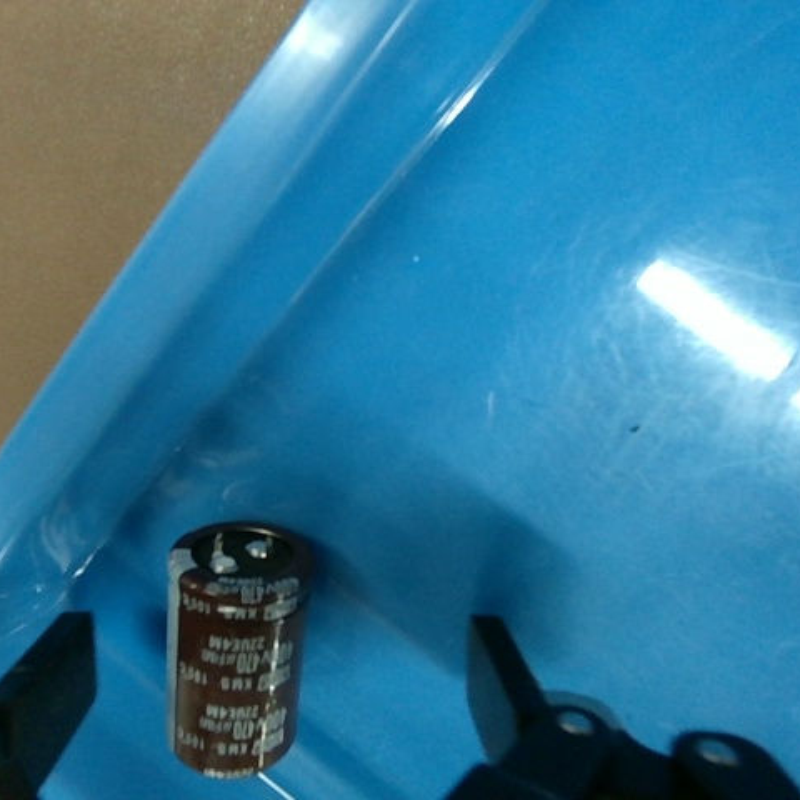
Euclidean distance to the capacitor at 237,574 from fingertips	4.8 centimetres
